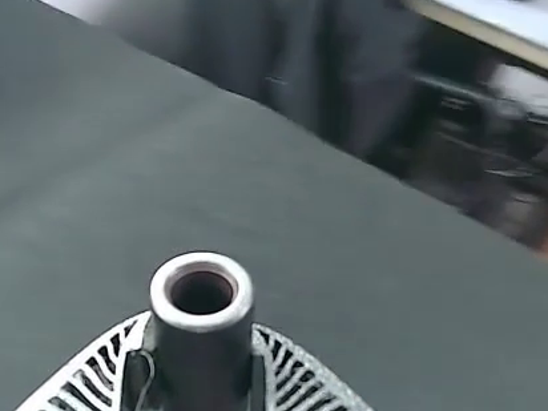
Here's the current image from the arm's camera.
- depth of the spot at pixel (261, 381)
- About 120 millimetres
- What is the distance between the camera and the spot at pixel (192, 286)?
- About 121 millimetres
- Based on this photo, what's the distance between the spot at pixel (5, 233) and the spot at pixel (298, 374)?
- About 222 millimetres
- How long would a straight line from the spot at pixel (261, 381) to the spot at pixel (530, 363) be?
- About 241 millimetres
- For this image, determine the depth of the spot at pixel (188, 188).
- About 357 millimetres
- Compared with the spot at pixel (55, 17), is the spot at pixel (5, 233) farther from the camera? True or false?
- False
